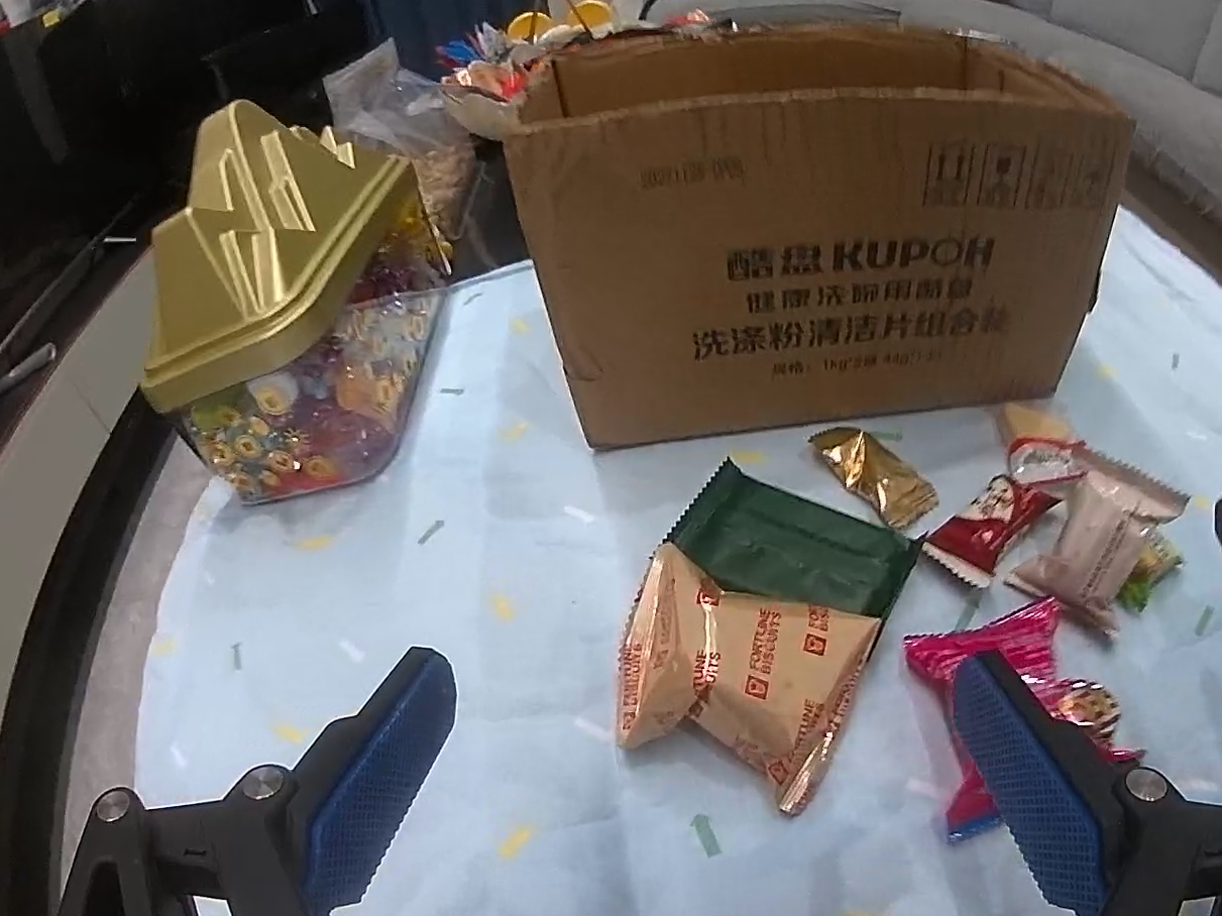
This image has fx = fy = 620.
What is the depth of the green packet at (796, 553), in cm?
23.7
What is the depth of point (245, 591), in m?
0.245
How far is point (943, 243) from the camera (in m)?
0.206
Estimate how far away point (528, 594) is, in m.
0.235
